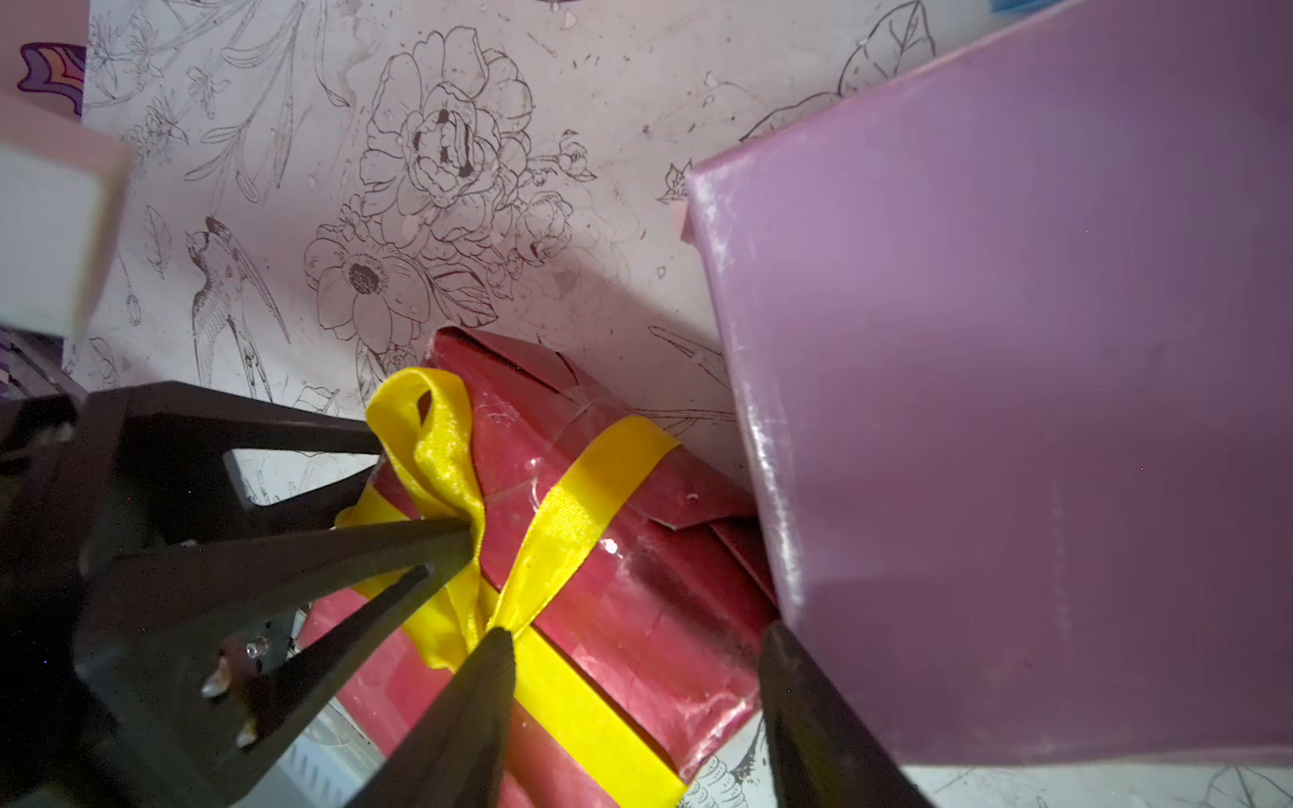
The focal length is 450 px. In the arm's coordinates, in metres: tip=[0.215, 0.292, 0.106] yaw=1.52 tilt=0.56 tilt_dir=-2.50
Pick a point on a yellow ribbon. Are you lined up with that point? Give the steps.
Yellow ribbon: pixel (428, 444)
Spot straight below the gripper: (671, 603)
Gap right in the image ≈ -0.071 m
Gap up in the image ≈ 0.035 m
Image right, in the arm's axes = (cos(yaw), sin(yaw)) = (cos(1.52), sin(1.52)) = (0.051, 0.999)
Image up, in the arm's axes = (-sin(yaw), cos(yaw)) = (-0.999, 0.051)
Move = gap right · image right + gap up · image up = -0.071 · (0.051, 0.999) + 0.035 · (-0.999, 0.051) = (-0.039, -0.069) m
Target = tip + move = (0.215, 0.292) + (-0.039, -0.069) = (0.176, 0.223) m
Distance to move = √((-0.039)² + (-0.069)²) = 0.079 m
Lined up (within 0.02 m)? 0.079 ≥ 0.02, so no
